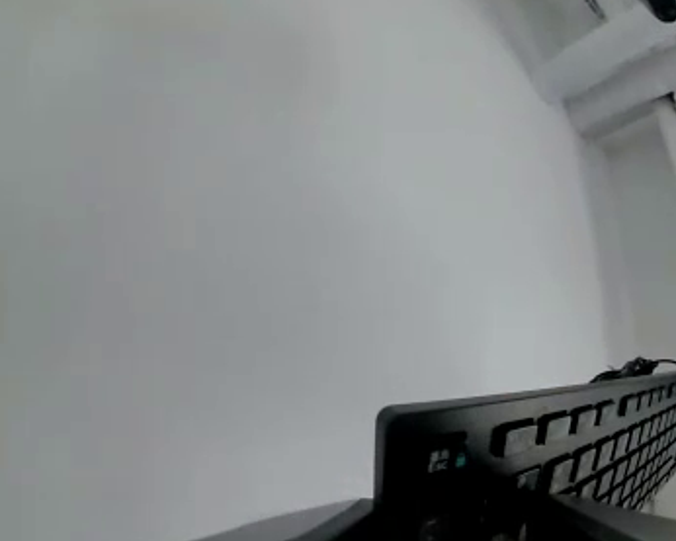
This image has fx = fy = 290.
Determine whether point x=235, y=315 is positioned at a distance of less than 20 centimeters from the camera.

no

Determine whether point x=467, y=157 is positioned at a distance of less than 30 centimeters from the camera.

no

Determine whether point x=575, y=188 is positioned at a distance of less than 160 centimeters from the camera.

yes

Determine whether point x=516, y=98 is positioned at a distance of less than 50 centimeters from the camera.

no

Determine whether point x=356, y=270 is positioned at a distance of less than 19 centimeters from the camera.

no

Determine whether point x=665, y=366 is positioned at a distance of less than 30 centimeters from the camera.

no

